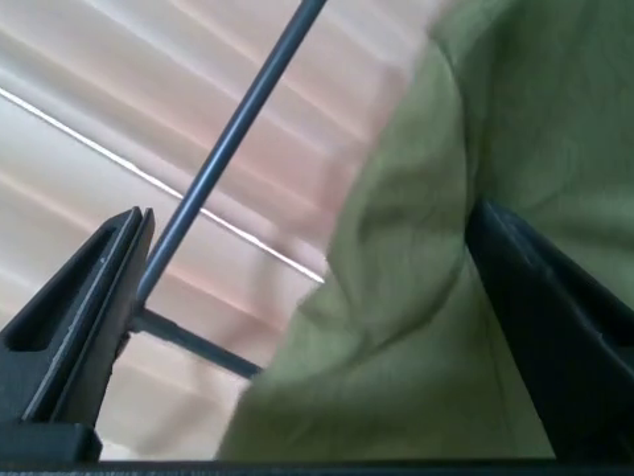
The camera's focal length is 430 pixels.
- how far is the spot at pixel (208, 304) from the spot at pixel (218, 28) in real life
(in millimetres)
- 386 mm
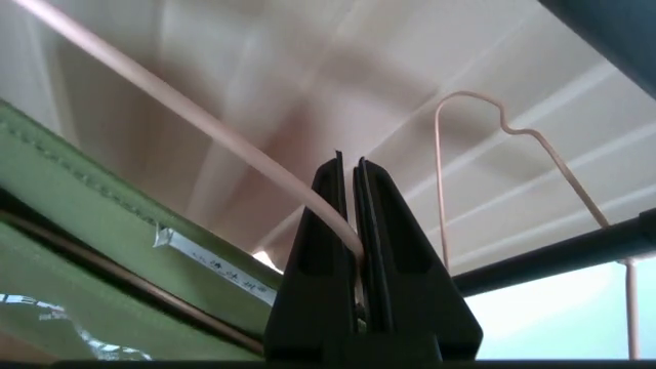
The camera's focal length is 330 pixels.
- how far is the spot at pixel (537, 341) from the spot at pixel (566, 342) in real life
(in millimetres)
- 70 mm
